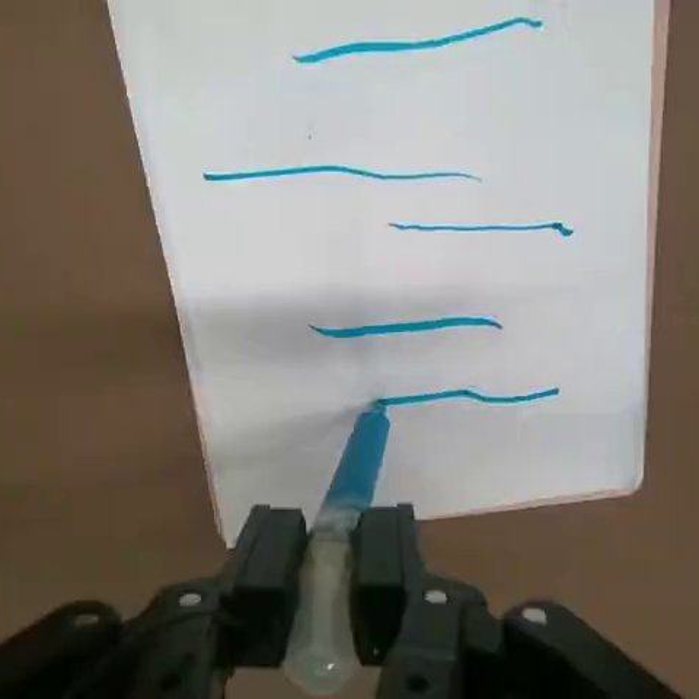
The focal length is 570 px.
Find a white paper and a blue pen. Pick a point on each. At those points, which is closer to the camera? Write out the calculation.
White paper: at (481, 277), depth ≈ 25.8 cm
Blue pen: at (356, 468), depth ≈ 19.3 cm
Depths: 19.3 < 25.8
Answer: blue pen
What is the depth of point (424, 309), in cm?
26.0
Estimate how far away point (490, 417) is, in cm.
27.8
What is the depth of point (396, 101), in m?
0.235
